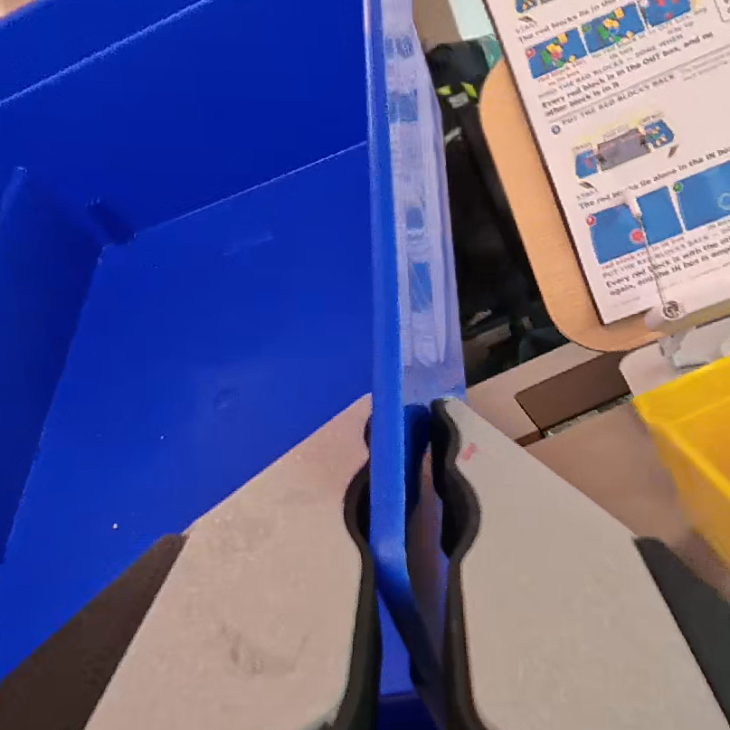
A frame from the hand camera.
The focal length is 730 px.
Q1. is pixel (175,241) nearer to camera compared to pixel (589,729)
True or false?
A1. false

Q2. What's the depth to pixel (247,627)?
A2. 7.9 cm

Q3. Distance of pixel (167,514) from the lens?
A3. 24.7 cm

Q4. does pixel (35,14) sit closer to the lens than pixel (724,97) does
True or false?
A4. true

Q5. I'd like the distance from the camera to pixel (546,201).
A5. 54.6 cm

